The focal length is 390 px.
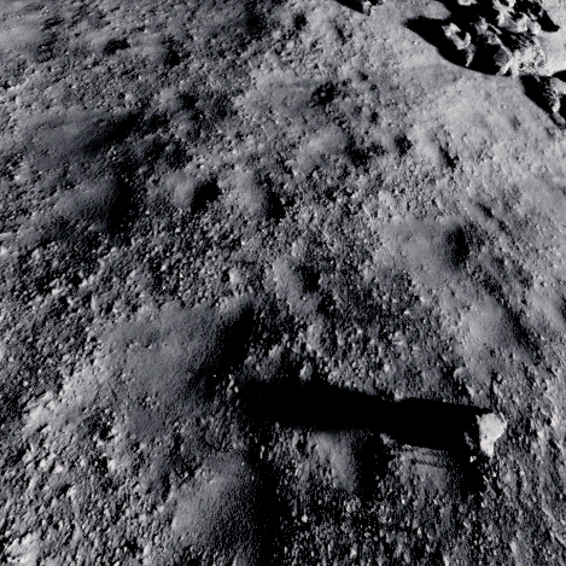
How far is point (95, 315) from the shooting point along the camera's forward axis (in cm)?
441

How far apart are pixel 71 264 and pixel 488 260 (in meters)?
6.11

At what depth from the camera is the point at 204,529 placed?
11.4 feet

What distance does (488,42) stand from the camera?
10411mm

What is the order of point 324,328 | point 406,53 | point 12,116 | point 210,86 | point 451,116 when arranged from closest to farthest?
point 324,328
point 12,116
point 210,86
point 451,116
point 406,53

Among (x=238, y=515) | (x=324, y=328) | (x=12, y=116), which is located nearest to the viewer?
(x=238, y=515)

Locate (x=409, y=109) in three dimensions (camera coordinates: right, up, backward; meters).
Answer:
(2.78, 3.81, -8.27)

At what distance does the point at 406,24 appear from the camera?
10.2m

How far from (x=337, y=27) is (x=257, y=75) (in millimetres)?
3208

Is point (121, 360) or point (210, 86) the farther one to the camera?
point (210, 86)

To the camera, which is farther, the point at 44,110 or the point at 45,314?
the point at 44,110

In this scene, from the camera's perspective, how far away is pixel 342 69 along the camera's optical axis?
854cm

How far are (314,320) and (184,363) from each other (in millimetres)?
1649

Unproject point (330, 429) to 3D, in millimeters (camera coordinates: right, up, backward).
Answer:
(506, -1551, -4156)

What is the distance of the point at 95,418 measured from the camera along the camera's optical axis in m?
3.79

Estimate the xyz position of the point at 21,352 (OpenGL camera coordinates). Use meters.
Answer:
(-2.66, -0.70, -4.01)

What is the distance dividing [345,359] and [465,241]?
3.30 meters

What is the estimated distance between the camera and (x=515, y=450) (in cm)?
432

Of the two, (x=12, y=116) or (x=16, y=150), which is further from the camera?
(x=12, y=116)

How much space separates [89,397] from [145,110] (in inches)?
194

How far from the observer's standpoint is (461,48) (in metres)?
10.2

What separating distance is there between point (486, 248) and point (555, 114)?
667 cm

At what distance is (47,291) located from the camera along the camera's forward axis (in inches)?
176
